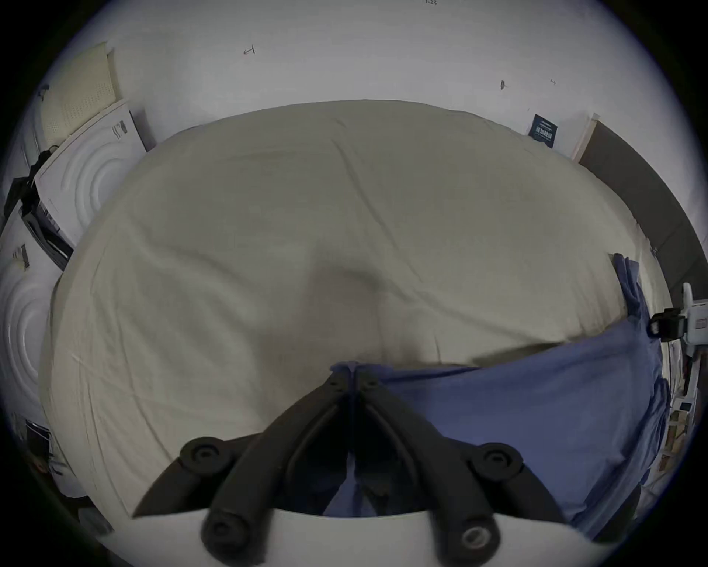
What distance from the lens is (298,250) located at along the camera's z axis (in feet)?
0.53

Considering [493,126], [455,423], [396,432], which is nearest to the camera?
[396,432]

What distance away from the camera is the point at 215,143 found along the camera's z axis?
0.33 meters

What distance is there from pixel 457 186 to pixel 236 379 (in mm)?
288

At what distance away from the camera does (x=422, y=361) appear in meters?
0.12

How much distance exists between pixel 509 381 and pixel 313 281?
16.2 cm

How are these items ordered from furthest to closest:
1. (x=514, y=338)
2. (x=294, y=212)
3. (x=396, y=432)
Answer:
(x=294, y=212), (x=514, y=338), (x=396, y=432)

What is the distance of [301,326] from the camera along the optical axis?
13.0 centimetres

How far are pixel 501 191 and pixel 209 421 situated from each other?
38.5 centimetres

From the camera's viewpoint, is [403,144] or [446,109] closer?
[403,144]

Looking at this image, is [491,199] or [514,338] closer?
[514,338]

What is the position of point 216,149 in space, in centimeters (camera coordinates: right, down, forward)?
(-28.1, -27.5, 30.7)

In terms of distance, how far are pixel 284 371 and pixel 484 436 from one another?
139 millimetres

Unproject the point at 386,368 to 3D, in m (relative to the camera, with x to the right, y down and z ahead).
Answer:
(0.019, 0.050, 0.117)

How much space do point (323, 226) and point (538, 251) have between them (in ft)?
0.75

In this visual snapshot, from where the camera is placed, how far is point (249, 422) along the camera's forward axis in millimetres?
99

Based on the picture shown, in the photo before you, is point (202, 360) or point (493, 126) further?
point (493, 126)

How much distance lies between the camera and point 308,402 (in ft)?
0.26

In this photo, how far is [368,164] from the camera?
0.23m

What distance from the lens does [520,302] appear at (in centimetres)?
13.9

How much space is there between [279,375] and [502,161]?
0.46m

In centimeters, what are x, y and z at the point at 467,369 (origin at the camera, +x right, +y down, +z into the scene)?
(7.4, 5.6, 11.7)

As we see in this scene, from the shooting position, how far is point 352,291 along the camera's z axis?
5.62 inches
